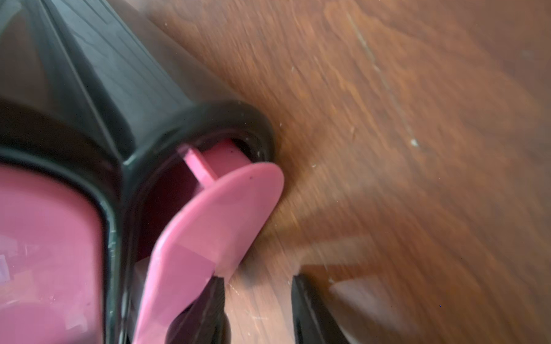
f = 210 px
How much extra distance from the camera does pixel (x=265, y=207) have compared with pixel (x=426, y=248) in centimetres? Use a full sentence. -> Compared with pixel (x=426, y=248), pixel (x=265, y=207) is farther from the lens by 2.3 centimeters.
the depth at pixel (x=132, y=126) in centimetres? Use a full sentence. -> The estimated depth of pixel (x=132, y=126) from the camera is 5.5 centimeters.
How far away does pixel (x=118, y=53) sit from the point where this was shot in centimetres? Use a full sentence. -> Relative to the camera, pixel (x=118, y=53) sits at a depth of 7.3 centimeters.
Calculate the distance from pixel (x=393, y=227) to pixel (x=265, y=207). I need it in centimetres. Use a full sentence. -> The direct distance between pixel (x=393, y=227) and pixel (x=265, y=207) works out to 4.5 centimeters.
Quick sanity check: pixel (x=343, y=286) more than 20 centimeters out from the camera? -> No
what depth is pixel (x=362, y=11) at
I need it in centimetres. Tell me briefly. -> Pixel (x=362, y=11) has a depth from the camera of 6.6 centimeters.
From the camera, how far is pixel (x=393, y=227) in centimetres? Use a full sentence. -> From the look of it, pixel (x=393, y=227) is 6.7 centimeters from the camera.
